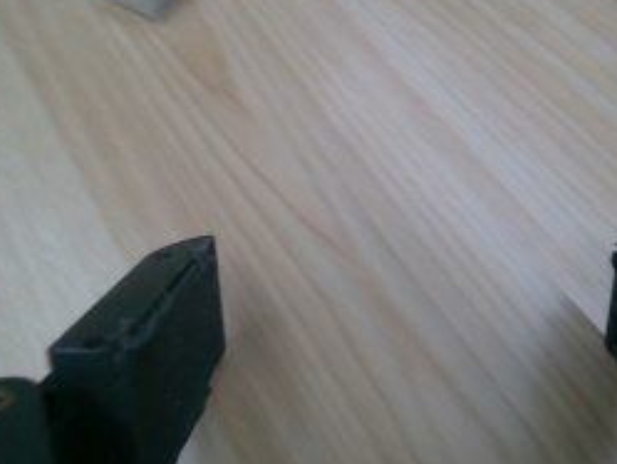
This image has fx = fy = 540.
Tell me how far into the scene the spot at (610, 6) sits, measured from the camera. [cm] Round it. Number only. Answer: 14
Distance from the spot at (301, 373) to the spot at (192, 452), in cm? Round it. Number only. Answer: 2
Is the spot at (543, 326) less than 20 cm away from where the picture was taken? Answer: Yes.
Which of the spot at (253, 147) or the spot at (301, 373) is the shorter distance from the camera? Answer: spot at (301, 373)
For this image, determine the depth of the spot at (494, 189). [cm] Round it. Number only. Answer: 12
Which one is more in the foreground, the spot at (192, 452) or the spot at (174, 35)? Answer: spot at (192, 452)
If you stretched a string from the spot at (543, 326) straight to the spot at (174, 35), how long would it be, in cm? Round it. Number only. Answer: 12
